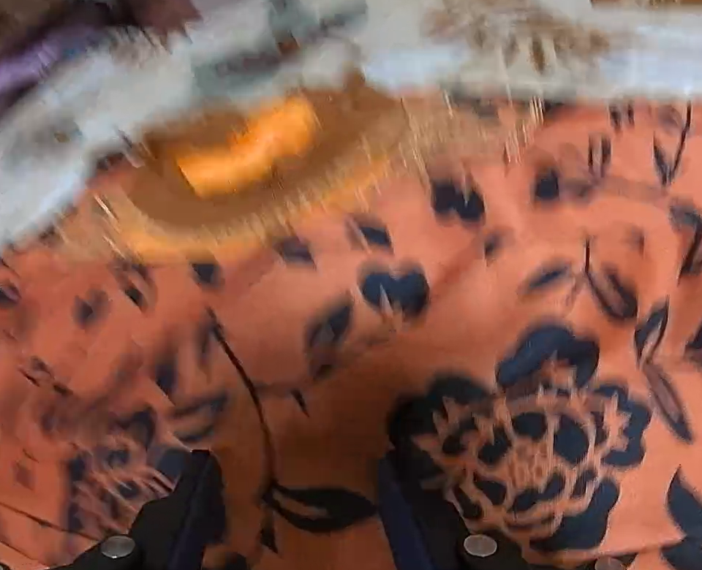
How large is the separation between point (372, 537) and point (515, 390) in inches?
2.21

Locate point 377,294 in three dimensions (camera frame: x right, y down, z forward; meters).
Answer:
(0.008, 0.003, 0.142)

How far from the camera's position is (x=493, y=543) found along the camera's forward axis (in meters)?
0.071

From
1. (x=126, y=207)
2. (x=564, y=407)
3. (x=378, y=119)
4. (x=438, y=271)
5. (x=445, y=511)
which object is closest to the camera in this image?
(x=445, y=511)

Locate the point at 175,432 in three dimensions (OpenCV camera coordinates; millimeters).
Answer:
(-55, 46, 127)

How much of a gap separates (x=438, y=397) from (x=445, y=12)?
27.4cm

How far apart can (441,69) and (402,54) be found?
3.4 cm

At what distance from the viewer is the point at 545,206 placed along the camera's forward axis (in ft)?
0.489

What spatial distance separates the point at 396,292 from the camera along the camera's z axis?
5.61 inches

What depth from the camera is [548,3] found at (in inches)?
10.07

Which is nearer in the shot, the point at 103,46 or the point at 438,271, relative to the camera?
the point at 438,271

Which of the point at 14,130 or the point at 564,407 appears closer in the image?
the point at 564,407

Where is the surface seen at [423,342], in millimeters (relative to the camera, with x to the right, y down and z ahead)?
(21, 16, 129)

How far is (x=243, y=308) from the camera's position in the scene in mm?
144

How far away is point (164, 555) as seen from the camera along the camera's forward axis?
0.065 meters

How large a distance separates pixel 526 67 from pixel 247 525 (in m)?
0.249

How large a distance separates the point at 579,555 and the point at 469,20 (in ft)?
0.969

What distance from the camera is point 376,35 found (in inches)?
10.82

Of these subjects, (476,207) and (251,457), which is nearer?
(251,457)

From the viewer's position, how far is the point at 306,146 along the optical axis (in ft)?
0.679

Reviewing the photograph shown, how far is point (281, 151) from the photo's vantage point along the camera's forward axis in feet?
0.693

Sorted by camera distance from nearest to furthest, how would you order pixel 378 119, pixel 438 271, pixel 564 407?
pixel 564 407 < pixel 438 271 < pixel 378 119
